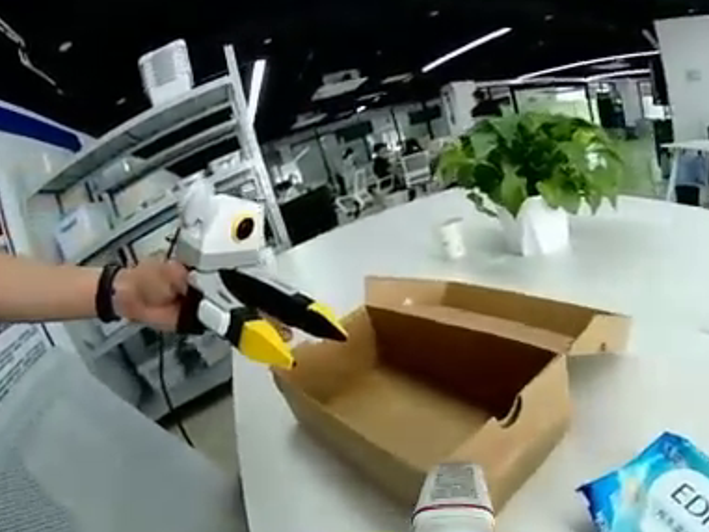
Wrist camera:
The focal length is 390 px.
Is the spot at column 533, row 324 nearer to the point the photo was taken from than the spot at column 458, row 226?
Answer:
Yes.
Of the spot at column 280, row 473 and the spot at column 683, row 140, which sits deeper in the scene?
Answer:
The spot at column 683, row 140.
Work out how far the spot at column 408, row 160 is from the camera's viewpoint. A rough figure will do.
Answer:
581 centimeters.
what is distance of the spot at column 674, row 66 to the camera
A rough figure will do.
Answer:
352 centimeters.
